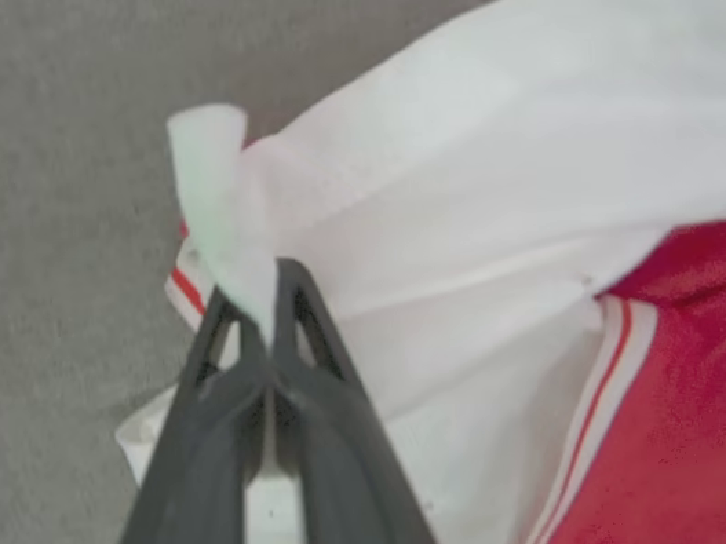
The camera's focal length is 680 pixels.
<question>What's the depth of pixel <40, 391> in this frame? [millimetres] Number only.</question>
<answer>214</answer>
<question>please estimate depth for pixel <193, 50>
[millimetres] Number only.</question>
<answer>211</answer>
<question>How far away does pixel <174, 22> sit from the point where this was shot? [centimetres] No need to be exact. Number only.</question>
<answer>21</answer>
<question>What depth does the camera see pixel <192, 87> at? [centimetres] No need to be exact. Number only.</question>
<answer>21</answer>
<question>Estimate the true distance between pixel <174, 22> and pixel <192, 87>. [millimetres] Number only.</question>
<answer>23</answer>
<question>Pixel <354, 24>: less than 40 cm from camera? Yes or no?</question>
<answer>Yes.</answer>
